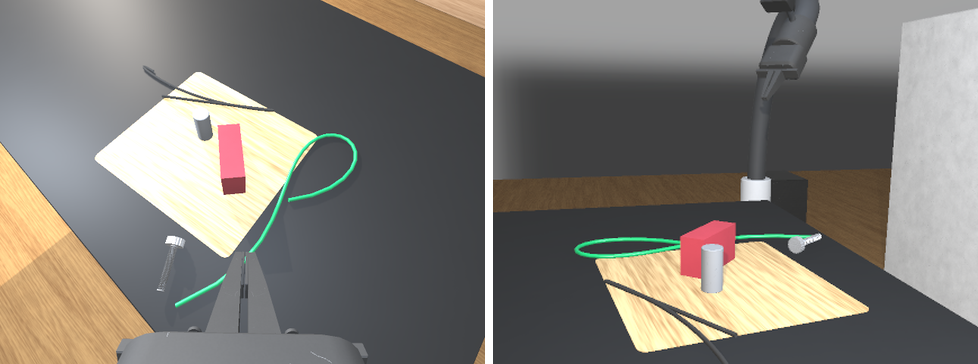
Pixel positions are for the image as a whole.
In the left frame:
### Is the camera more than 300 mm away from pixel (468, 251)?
yes

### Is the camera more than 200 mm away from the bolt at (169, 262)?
yes

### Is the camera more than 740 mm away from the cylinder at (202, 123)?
no

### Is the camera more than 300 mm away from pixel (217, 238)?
yes

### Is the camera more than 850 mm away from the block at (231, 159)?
no

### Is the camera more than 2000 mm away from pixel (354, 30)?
no

